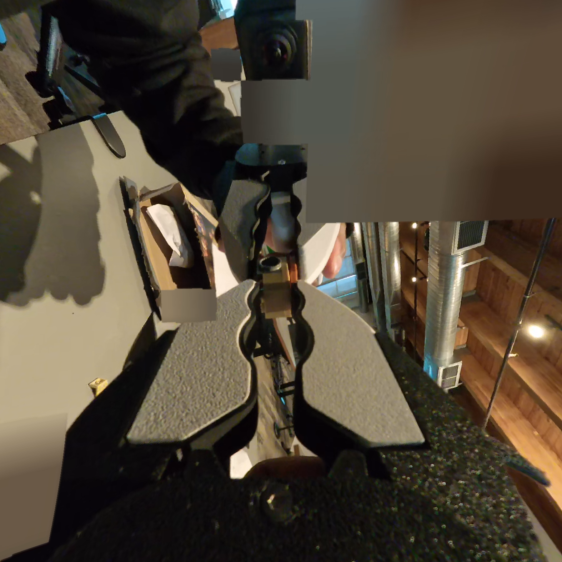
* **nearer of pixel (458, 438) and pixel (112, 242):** Pixel (458, 438)
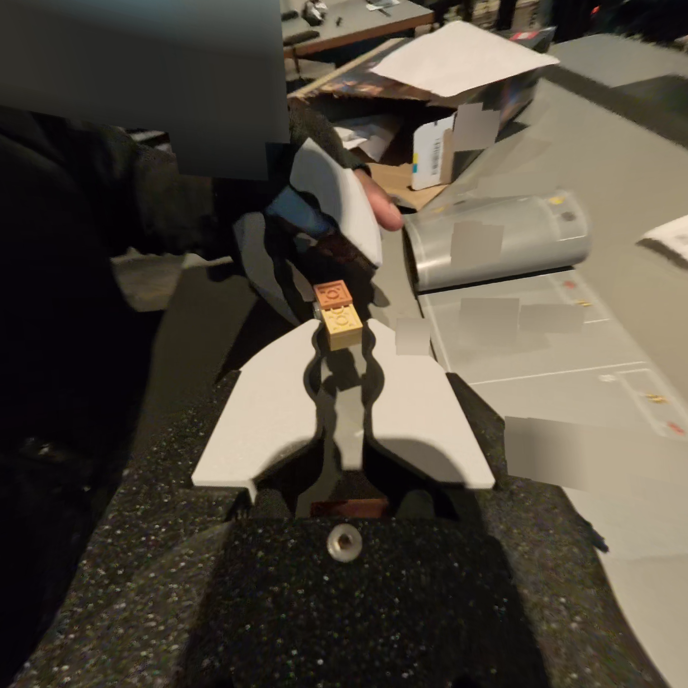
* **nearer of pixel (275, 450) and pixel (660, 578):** Pixel (275, 450)
